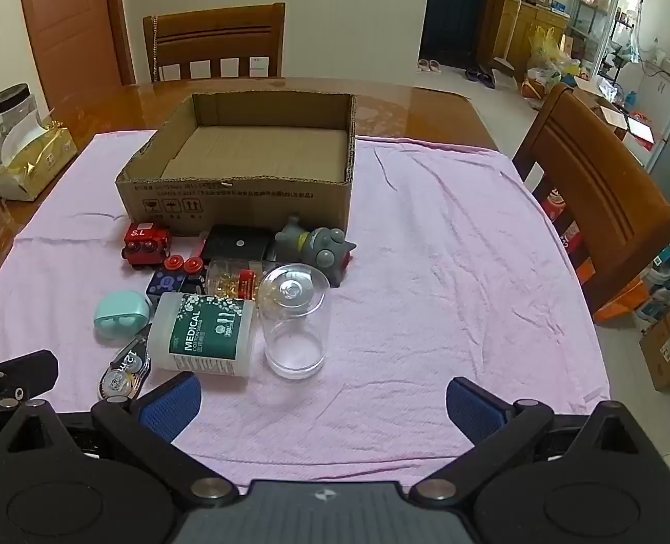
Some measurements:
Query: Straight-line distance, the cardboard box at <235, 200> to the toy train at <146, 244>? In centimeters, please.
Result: 10.2 cm
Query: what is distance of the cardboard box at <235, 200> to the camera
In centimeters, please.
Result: 36.8 cm
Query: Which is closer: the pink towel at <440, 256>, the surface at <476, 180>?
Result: The pink towel at <440, 256>
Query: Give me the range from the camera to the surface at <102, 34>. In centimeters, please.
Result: 158.3 cm
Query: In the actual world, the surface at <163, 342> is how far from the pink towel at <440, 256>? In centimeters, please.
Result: 29.1 cm
